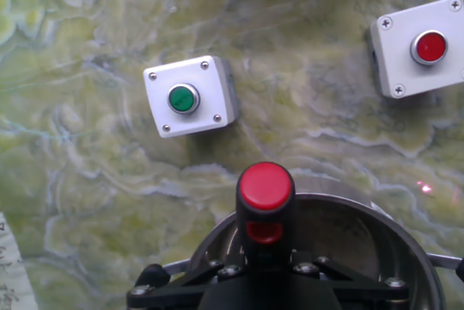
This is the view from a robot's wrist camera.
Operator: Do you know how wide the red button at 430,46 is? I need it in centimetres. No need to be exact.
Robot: 3 cm
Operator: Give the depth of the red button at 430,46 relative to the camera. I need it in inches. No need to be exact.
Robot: 13 in
